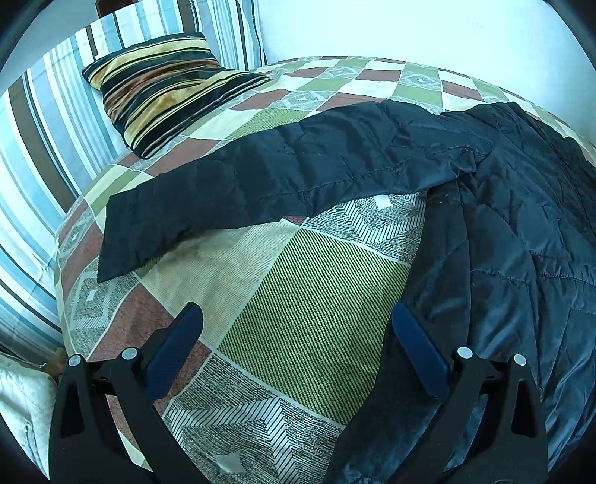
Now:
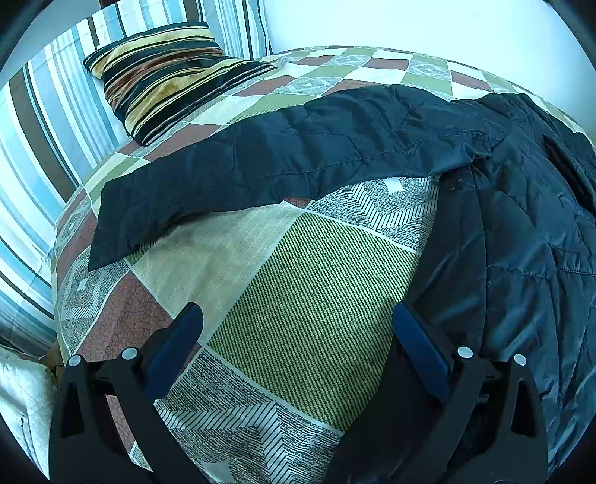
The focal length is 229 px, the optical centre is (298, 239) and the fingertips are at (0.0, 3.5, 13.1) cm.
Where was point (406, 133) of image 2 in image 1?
[395, 152]
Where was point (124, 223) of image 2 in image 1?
[131, 238]
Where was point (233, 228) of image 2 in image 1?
[236, 243]
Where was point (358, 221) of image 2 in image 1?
[349, 236]
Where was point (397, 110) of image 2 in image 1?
[387, 129]
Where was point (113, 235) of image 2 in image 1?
[120, 249]
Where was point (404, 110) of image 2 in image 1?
[394, 128]
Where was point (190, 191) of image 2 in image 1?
[195, 209]
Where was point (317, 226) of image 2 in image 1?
[313, 241]
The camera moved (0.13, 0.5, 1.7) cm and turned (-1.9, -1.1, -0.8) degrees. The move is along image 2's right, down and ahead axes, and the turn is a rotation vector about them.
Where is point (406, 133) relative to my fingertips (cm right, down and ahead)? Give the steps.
Match in image 1: (395, 152)
Lens distortion: too large to triangulate
Estimated depth ≈ 16.4 cm
Right of the camera ≈ 9.2 cm
Down from the camera ≈ -9.0 cm
Offset = (right, down, depth) − fingertips = (9.2, -9.0, 16.4) − (0.0, 3.5, 13.1) = (9.2, -12.5, 3.3) cm
Between the fingers? no
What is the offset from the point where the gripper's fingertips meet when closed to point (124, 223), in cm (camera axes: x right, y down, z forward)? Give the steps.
Match in image 1: (131, 238)
Lens distortion: too large to triangulate
Estimated depth ≈ 16.7 cm
Right of the camera ≈ -16.3 cm
Down from the camera ≈ -1.5 cm
Offset = (right, down, depth) − fingertips = (-16.3, -1.5, 16.7) − (0.0, 3.5, 13.1) = (-16.3, -5.0, 3.6) cm
Between the fingers? no
